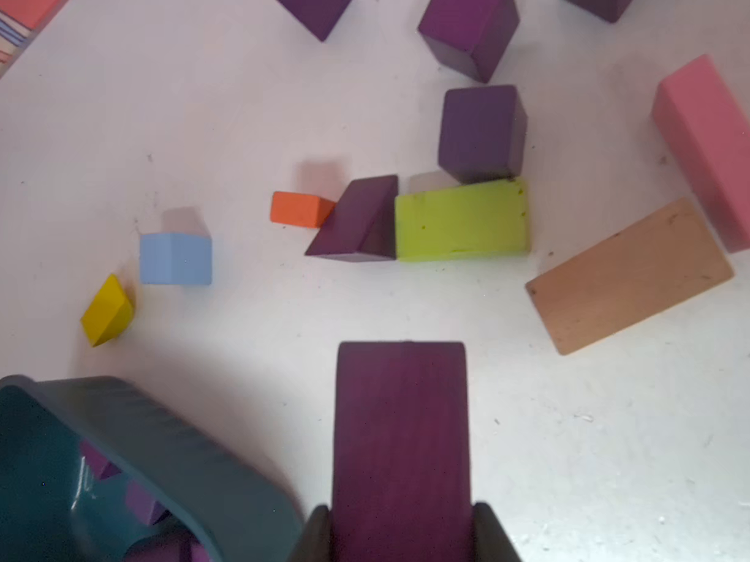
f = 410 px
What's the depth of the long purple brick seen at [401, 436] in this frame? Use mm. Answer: Somewhere near 97 mm.
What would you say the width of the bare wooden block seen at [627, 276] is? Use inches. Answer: 1.2 in
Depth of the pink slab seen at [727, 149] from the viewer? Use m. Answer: Around 0.135 m.
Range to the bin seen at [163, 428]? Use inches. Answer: The camera is 10.1 in from the bin seen at [163, 428].
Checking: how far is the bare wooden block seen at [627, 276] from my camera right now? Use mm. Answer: Its depth is about 148 mm.
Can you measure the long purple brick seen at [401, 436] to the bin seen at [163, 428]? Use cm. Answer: About 22.4 cm apart.
